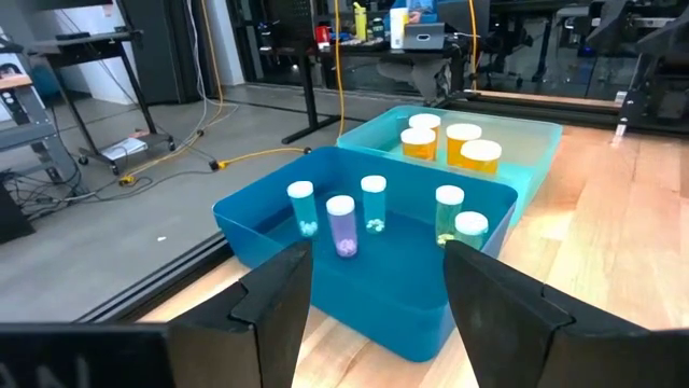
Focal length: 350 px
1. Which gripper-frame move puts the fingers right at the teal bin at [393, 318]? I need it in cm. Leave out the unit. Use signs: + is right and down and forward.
[+2.1, +10.6, +10.3]
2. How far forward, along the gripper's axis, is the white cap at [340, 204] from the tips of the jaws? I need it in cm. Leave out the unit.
22.5
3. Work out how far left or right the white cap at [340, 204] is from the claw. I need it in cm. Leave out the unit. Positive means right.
-1.8
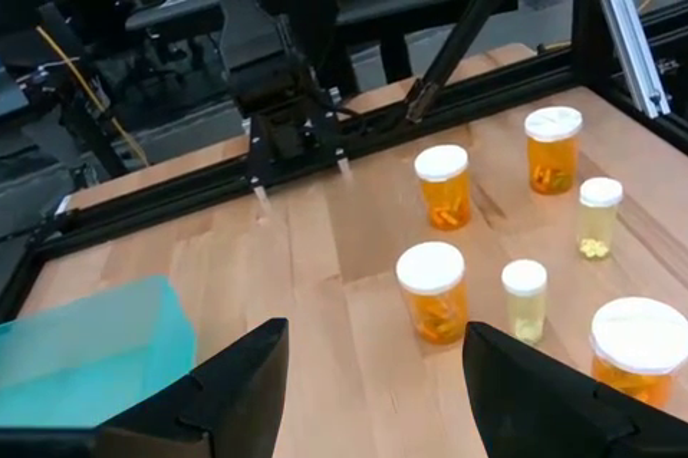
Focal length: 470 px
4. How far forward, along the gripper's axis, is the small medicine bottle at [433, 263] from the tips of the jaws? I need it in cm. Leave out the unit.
20.1
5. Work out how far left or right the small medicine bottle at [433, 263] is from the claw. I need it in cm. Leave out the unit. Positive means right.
+5.5
